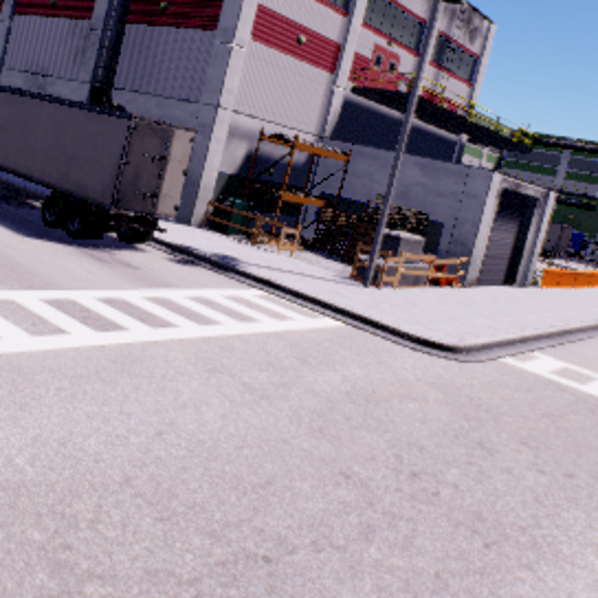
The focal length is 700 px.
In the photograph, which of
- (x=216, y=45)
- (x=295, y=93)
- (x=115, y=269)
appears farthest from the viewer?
(x=295, y=93)

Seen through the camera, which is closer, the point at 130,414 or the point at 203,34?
the point at 130,414

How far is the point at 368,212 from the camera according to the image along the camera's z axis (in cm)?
3061

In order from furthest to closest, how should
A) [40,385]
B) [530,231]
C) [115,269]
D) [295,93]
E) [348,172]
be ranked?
[530,231], [348,172], [295,93], [115,269], [40,385]

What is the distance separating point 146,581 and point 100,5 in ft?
98.6

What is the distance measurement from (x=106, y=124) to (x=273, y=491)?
13814mm

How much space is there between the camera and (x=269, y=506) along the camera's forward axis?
814 cm

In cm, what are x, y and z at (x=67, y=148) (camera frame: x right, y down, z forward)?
(-704, -458, 2020)

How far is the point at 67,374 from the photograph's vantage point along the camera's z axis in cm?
990

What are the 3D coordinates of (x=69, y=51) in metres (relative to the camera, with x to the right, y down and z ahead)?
(-11.18, -12.14, 31.85)

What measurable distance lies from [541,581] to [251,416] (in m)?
3.91

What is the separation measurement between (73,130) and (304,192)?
50.5 feet

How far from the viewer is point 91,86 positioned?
2833 cm

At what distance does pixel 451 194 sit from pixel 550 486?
20726 mm

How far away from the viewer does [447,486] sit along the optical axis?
1026 centimetres

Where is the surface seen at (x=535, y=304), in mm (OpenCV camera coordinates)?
(9321, -105, 31529)

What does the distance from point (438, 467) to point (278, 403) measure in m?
2.39

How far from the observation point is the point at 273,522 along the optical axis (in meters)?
7.86

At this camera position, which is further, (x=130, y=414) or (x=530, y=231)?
(x=530, y=231)

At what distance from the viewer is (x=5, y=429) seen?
7818 millimetres

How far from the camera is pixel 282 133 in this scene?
2956 cm

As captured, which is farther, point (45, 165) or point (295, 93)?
point (295, 93)

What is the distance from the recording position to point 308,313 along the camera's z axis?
1877 centimetres
